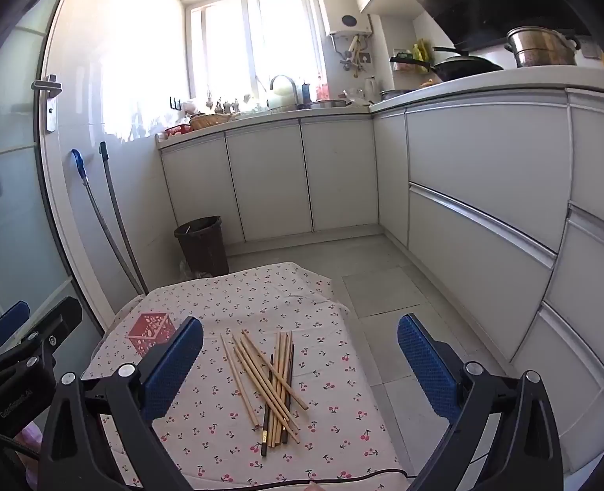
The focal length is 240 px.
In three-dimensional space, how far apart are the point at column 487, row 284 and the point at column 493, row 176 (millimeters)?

Approximately 300 mm.

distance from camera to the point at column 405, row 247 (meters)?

Approximately 1.111 m.

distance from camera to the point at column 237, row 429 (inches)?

Approximately 10.8 in.

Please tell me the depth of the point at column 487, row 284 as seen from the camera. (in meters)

Approximately 0.535 m.

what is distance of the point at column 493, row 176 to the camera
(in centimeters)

Approximately 45.4 cm.

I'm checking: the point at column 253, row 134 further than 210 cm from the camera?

No.

